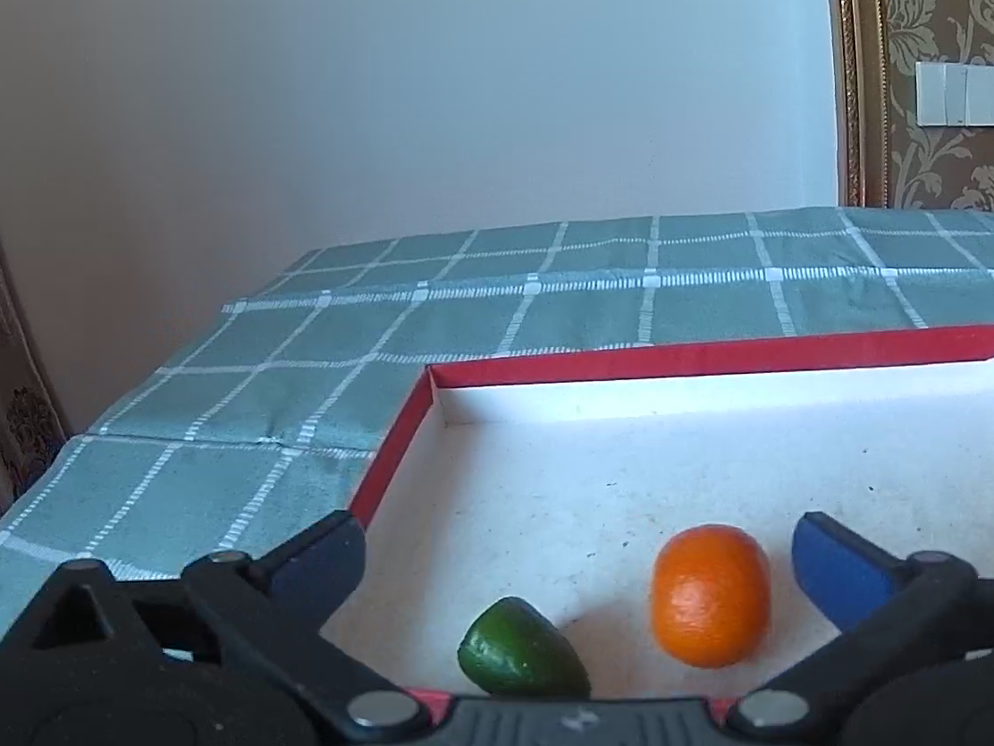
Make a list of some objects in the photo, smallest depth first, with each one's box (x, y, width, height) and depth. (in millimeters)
- dark green fruit: [457, 597, 134, 102]; 168 mm
- orange fruit: [650, 524, 121, 145]; 177 mm
- white light switch: [916, 61, 32, 65]; 765 mm

